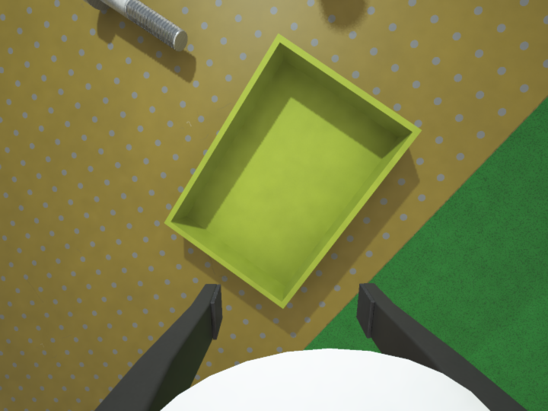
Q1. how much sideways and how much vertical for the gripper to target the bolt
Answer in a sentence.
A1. Before approaching the bolt, the arm must first move 12.4 cm to the left and 18.6 cm up.

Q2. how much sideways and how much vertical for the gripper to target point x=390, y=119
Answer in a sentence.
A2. Before approaching point x=390, y=119, the arm must first move 9.3 cm to the right and 9.5 cm up.

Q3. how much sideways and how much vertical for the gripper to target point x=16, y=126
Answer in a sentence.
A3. Before approaching point x=16, y=126, the arm must first move 31.1 cm to the left and 9.5 cm up.

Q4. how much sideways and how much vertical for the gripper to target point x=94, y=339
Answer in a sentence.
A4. Before approaching point x=94, y=339, the arm must first move 23.7 cm to the left and 17.2 cm down.

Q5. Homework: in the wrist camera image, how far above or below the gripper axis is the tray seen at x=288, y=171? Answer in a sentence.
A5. Looking through the wrist camera, the vertical separation between the gripper's forward line and the tray is 4.7 cm up.

